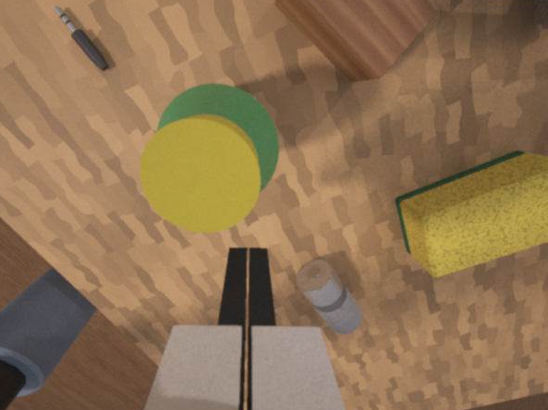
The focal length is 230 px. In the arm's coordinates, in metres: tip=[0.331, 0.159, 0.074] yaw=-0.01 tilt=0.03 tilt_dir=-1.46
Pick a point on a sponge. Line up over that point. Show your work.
Sponge: at (477, 213)
Going straight down, the gripper lands at: (248, 192)
Gap right in the picture ≈ 0.147 m
Gap up in the picture ≈ 0.001 m
Picture right, in the arm's axes = (cos(yaw), sin(yaw)) = (cos(-0.01), sin(-0.01)) = (1.000, -0.010)
Picture up, in the arm's axes = (-sin(yaw), cos(yaw)) = (0.010, 1.000)
Move = gap right × picture right + gap up × picture up = 0.147 × (1.000, -0.010) + 0.001 × (0.010, 1.000) = (0.147, 0.000) m
Target = tip + move = (0.331, 0.159) + (0.147, 0.000) = (0.478, 0.159) m
Distance to move = √(0.147² + 0.000²) = 0.147 m
Lined up before the move (within 0.02 m)? 0.147 ≥ 0.02, so no
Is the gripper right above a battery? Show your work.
Battery: at (329, 295)
Going straight down, the gripper lands at: (248, 192)
Gap right in the picture ≈ 0.064 m
Gap up in the picture ≈ -0.073 m
Picture right, in the arm's axes = (cos(yaw), sin(yaw)) = (cos(-0.01), sin(-0.01)) = (1.000, -0.010)
Picture up, in the arm's axes = (-sin(yaw), cos(yaw)) = (0.010, 1.000)
Move = gap right × picture right + gap up × picture up = 0.064 × (1.000, -0.010) + (-0.073) × (0.010, 1.000) = (0.063, -0.074) m
Target = tip + move = (0.331, 0.159) + (0.063, -0.074) = (0.394, 0.085) m
Distance to move = √(0.063² + (-0.074)²) = 0.097 m
Lined up (within 0.02 m)? 0.097 ≥ 0.02, so no
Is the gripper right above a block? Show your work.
Block: at (357, 20)
Going straight down, the gripper lands at: (248, 192)
Gap right in the picture ≈ 0.047 m
Gap up in the picture ≈ 0.100 m
Picture right, in the arm's axes = (cos(yaw), sin(yaw)) = (cos(-0.01), sin(-0.01)) = (1.000, -0.010)
Picture up, in the arm's axes = (-sin(yaw), cos(yaw)) = (0.010, 1.000)
Move = gap right × picture right + gap up × picture up = 0.047 × (1.000, -0.010) + 0.100 × (0.010, 1.000) = (0.048, 0.100) m
Target = tip + move = (0.331, 0.159) + (0.048, 0.100) = (0.379, 0.259) m
Distance to move = √(0.048² + 0.100²) = 0.111 m
Lined up (within 0.02 m)? 0.111 ≥ 0.02, so no
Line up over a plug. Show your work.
Plug: at (83, 42)
Going straight down, the gripper lands at: (248, 192)
Gap right in the picture ≈ -0.096 m
Gap up in the picture ≈ 0.094 m
Picture right, in the arm's axes = (cos(yaw), sin(yaw)) = (cos(-0.01), sin(-0.01)) = (1.000, -0.010)
Picture up, in the arm's axes = (-sin(yaw), cos(yaw)) = (0.010, 1.000)
Move = gap right × picture right + gap up × picture up = -0.096 × (1.000, -0.010) + 0.094 × (0.010, 1.000) = (-0.095, 0.095) m
Target = tip + move = (0.331, 0.159) + (-0.095, 0.095) = (0.236, 0.254) m
Distance to move = √((-0.095)² + 0.095²) = 0.134 m
Lined up before the move (within 0.02 m)? 0.134 ≥ 0.02, so no
